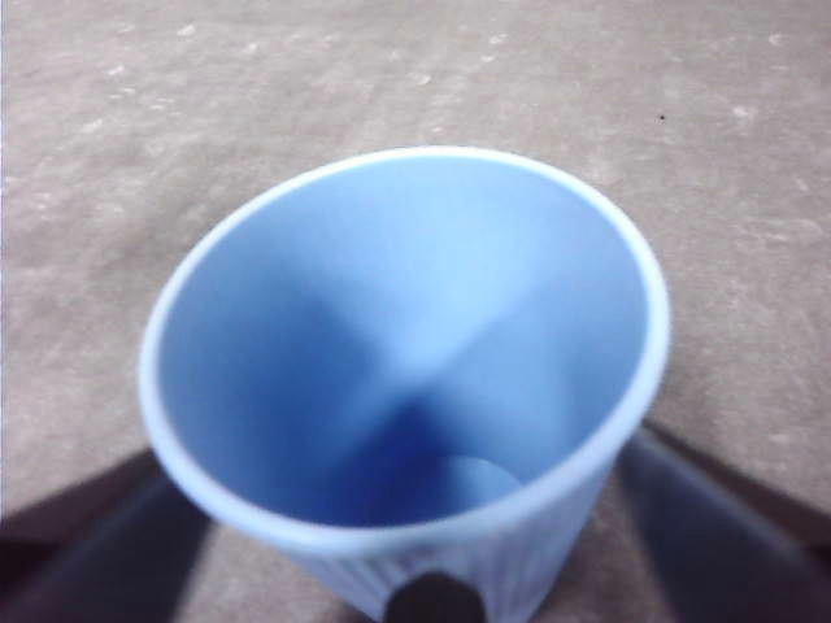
**Determine how far the end effector tips are from the cup at (403, 351). I need it in mm.**
21

